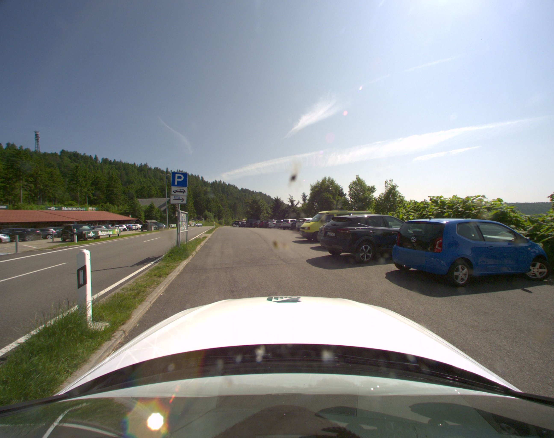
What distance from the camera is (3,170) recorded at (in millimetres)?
63150

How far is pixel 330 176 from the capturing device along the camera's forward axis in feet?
119

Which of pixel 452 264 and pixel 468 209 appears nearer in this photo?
pixel 452 264

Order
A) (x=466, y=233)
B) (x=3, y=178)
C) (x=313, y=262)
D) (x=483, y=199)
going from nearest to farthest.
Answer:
1. (x=466, y=233)
2. (x=313, y=262)
3. (x=483, y=199)
4. (x=3, y=178)

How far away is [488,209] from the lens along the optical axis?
785 centimetres

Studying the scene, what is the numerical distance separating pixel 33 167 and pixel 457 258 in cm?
10725

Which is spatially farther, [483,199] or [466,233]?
[483,199]

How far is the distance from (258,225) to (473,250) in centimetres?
4269

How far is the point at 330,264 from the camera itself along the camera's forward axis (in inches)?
266

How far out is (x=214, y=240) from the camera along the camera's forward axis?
15014 mm

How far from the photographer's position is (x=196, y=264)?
23.6 ft

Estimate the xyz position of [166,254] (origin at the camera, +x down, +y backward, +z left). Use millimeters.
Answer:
(1585, -9093, 5016)

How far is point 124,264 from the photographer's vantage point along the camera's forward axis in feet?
23.7

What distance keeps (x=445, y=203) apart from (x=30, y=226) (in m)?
76.9

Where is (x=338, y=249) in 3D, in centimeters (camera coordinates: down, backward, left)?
(104, -688, -192)

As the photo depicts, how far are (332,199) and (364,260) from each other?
27.7m

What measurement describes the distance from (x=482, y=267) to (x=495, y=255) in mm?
465

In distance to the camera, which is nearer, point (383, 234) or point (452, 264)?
point (452, 264)

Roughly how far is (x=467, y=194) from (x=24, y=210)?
262ft

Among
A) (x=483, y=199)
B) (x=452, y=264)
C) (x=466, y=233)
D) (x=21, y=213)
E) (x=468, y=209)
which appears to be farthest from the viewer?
(x=21, y=213)

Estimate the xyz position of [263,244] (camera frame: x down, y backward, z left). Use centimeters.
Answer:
(151, -1176, 100)

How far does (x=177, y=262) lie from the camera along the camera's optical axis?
7025mm

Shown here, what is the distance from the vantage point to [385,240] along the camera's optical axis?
7156 mm
